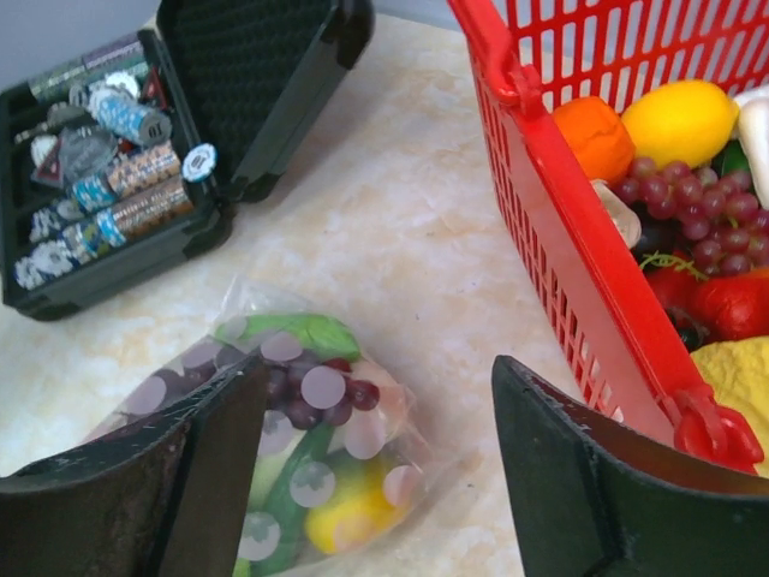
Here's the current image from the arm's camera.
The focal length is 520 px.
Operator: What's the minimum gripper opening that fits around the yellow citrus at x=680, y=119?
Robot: 8 cm
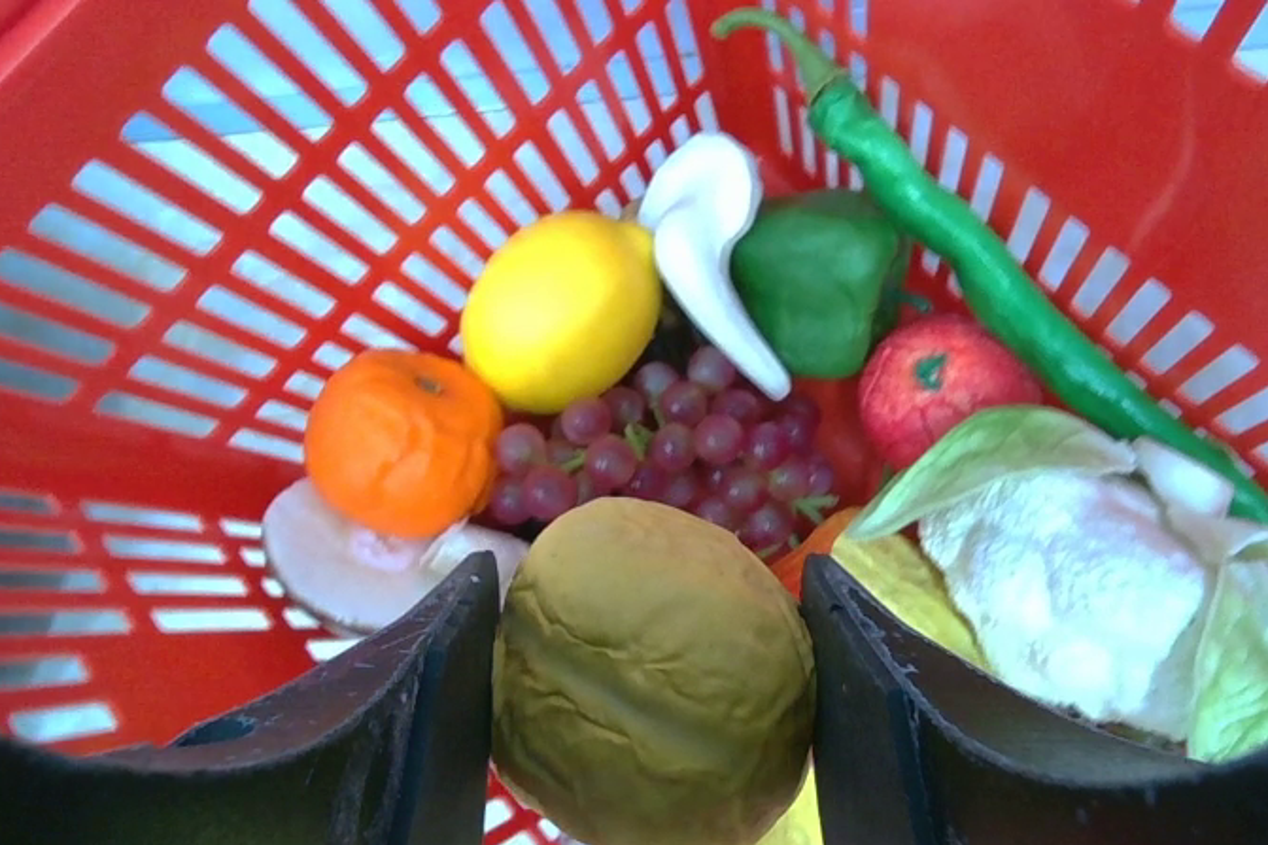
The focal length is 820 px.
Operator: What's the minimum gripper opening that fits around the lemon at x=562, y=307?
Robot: 8 cm
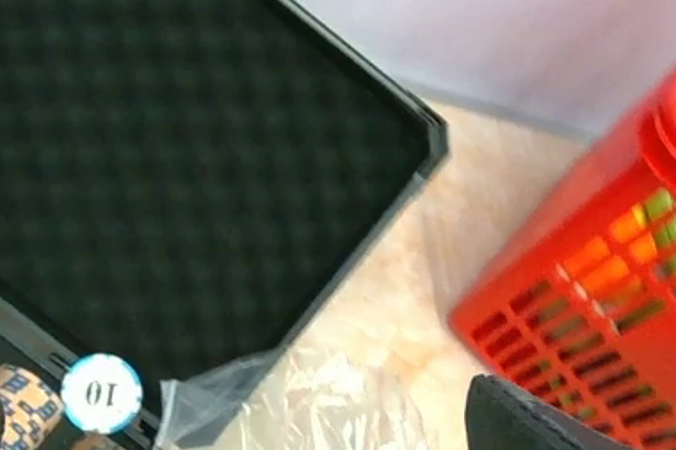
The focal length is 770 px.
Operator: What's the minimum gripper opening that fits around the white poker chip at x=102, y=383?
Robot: 4 cm
